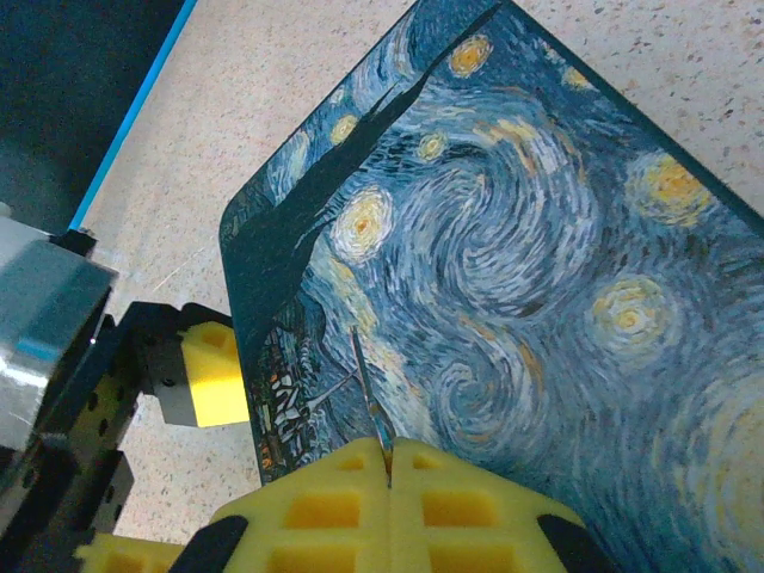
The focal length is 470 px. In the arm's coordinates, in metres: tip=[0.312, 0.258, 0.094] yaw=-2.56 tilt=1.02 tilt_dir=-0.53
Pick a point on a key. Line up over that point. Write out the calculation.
Key: pixel (368, 394)
Spot straight below the gripper: (424, 467)
Gap right in the picture ~ -0.015 m
Gap up in the picture ~ 0.018 m
Picture right, in the arm's axes = (cos(yaw), sin(yaw)) = (cos(-2.56), sin(-2.56)) = (-0.836, -0.549)
Picture up, in the arm's axes = (-sin(yaw), cos(yaw)) = (0.549, -0.836)
Move = gap right * picture right + gap up * picture up = -0.015 * (-0.836, -0.549) + 0.018 * (0.549, -0.836) = (0.022, -0.007) m
Target = tip + move = (0.312, 0.258) + (0.022, -0.007) = (0.334, 0.251) m
Length of the move = sqrt(0.022**2 + (-0.007)**2) = 0.023 m
Already lined up (within 0.02 m)? 0.023 >= 0.02, so no
